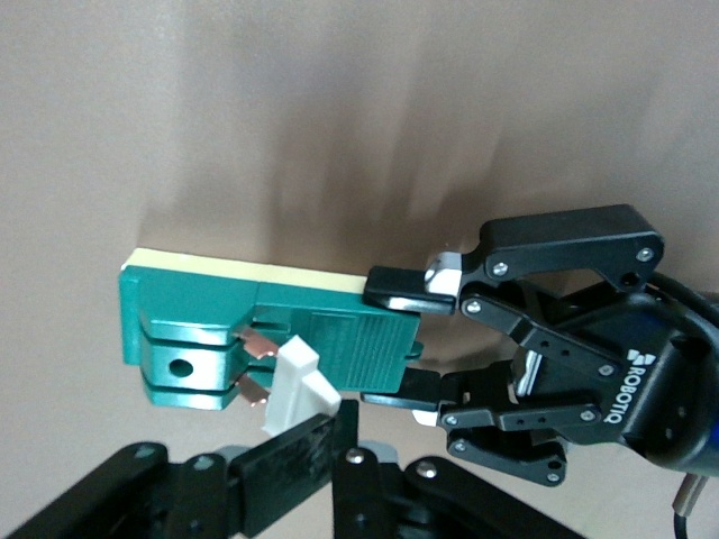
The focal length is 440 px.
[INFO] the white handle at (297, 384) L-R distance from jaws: 12 mm left
